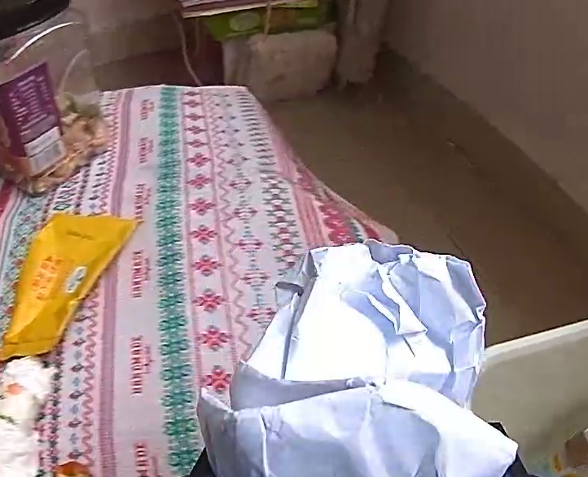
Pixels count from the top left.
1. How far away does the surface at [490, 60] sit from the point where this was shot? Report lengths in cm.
78.5 cm.
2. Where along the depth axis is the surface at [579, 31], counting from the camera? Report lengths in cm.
59.5 cm.
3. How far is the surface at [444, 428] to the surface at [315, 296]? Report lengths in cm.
4.8 cm.
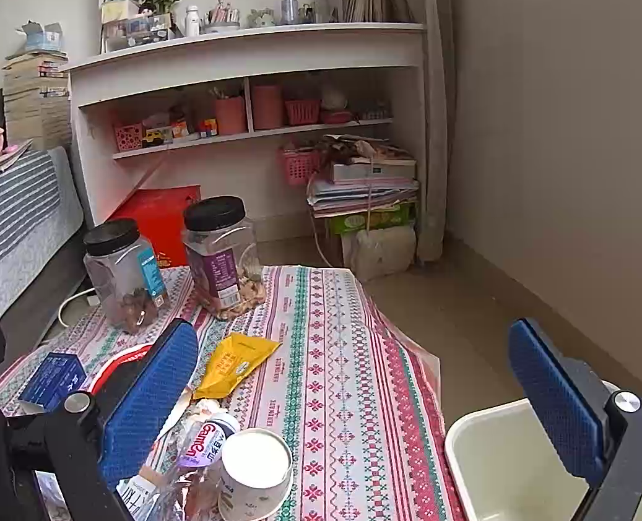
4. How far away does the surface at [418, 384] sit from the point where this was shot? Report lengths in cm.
42.3 cm.
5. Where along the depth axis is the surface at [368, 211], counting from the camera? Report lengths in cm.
109.0 cm.
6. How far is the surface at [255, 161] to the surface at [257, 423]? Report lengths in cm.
114.6 cm.
